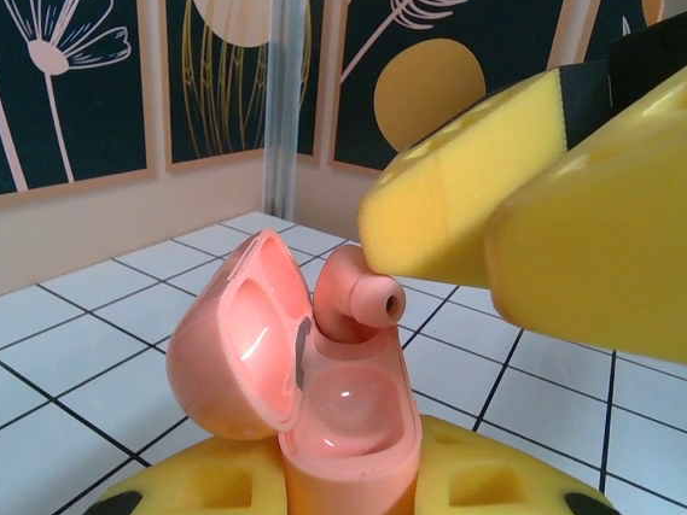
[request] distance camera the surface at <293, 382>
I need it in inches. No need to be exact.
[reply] The distance between the lens and the surface at <293, 382> is 3 inches.
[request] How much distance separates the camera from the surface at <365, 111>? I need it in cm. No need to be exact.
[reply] The depth of the surface at <365, 111> is 78 centimetres.
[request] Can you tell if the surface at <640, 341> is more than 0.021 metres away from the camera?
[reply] Yes.
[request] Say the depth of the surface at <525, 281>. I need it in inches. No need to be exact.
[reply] The surface at <525, 281> has a depth from the camera of 2 inches.
